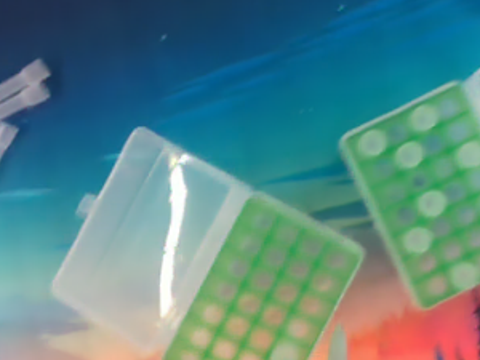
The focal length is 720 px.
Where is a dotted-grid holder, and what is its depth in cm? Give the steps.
Position in the image: (453, 229)
Endpoints: (397, 110), (479, 282)
Size in the image = sqrt((479 - 397)^2 + (282 - 110)^2) = 191 px
Real size: about 12.1 cm
Depth = focal length * real size / size in the image = 720 * 12.1 / 191 = 45.6 cm
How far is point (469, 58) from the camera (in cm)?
59.5
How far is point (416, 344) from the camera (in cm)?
60.6
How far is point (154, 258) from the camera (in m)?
0.598
